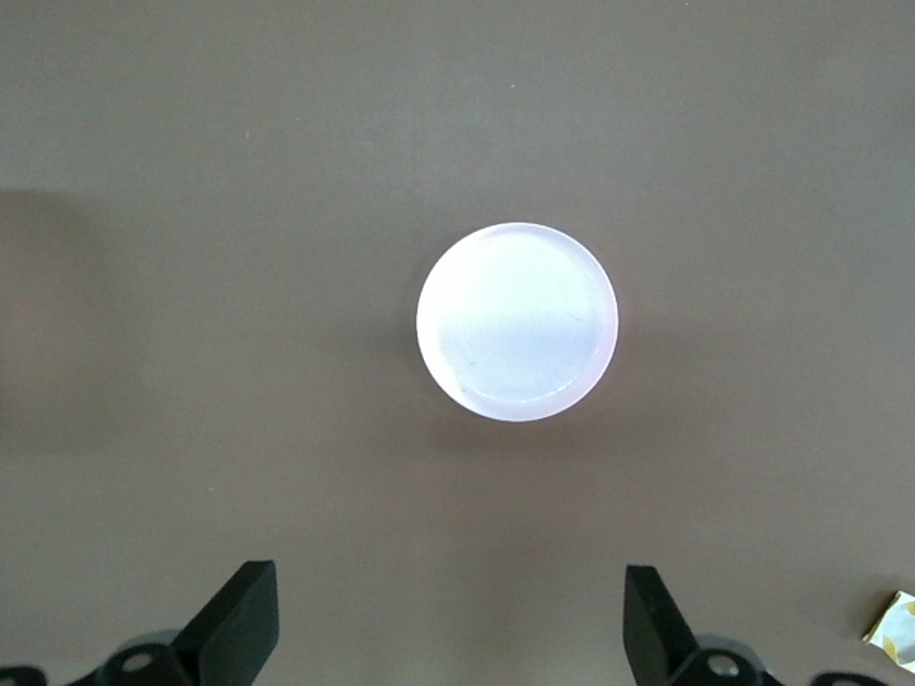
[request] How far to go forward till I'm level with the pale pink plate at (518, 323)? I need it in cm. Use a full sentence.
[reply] Along the tool axis, the pale pink plate at (518, 323) sits beyond the tool tip by 40.7 cm.
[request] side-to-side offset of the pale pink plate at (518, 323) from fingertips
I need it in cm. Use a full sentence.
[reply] Compared with the fingertips, the pale pink plate at (518, 323) sits off to the side by 3.6 cm right.
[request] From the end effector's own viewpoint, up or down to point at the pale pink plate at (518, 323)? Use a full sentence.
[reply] In image space, the end effector points at the pale pink plate at (518, 323) after moving up.
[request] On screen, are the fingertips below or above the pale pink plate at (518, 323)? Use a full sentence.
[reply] In the photo, the fingertips are below the pale pink plate at (518, 323).
